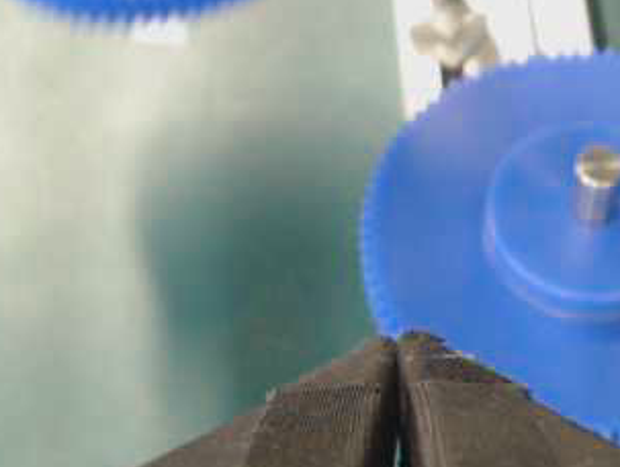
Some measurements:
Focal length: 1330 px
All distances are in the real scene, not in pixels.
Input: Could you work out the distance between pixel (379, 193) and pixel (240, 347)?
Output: 6.8 cm.
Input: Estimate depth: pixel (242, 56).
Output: 43.6 cm.
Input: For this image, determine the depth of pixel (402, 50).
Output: 43.0 cm.
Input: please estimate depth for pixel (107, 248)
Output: 40.3 cm.
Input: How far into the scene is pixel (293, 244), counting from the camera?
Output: 39.8 cm.
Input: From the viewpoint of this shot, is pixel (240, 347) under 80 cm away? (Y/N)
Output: Y.
